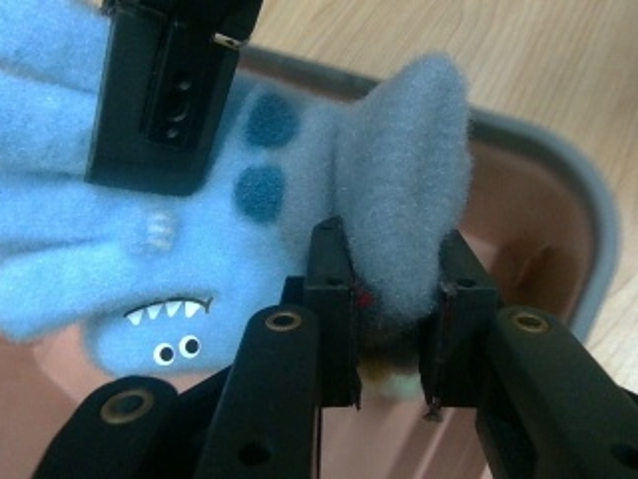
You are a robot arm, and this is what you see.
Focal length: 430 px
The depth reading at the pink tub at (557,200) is 133 millimeters.
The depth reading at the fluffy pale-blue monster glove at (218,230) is 112 millimeters.
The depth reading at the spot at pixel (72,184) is 106 millimeters.
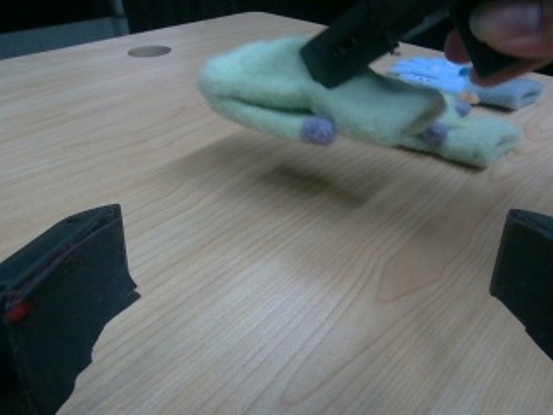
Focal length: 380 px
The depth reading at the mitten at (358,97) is 172 millimeters.
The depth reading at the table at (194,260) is 175 millimeters.
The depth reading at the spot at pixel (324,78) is 177 millimeters.
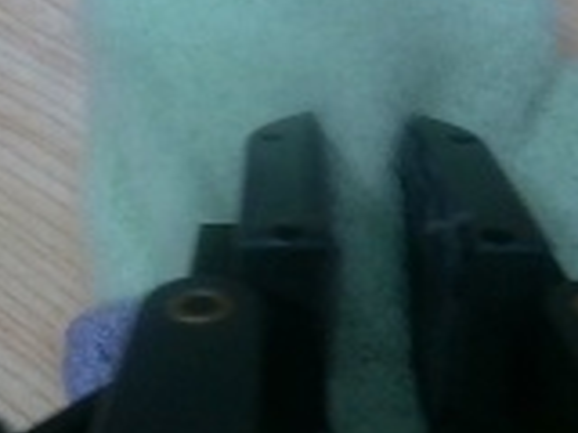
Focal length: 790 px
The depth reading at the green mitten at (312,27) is 107 millimeters.
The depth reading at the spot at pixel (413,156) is 96 millimeters.
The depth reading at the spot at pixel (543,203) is 100 millimeters.
